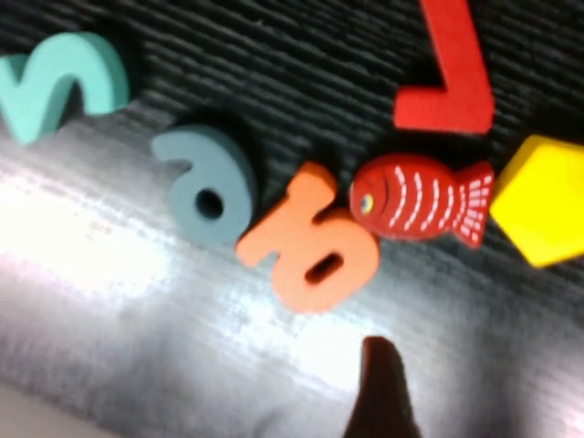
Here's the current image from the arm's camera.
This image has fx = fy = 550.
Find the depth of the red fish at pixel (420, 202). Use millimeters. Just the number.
159

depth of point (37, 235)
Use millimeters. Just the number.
201

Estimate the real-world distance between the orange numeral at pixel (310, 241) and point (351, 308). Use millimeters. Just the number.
33

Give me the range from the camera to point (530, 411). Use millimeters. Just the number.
193

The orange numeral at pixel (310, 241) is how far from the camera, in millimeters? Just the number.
173

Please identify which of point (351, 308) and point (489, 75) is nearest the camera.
point (489, 75)

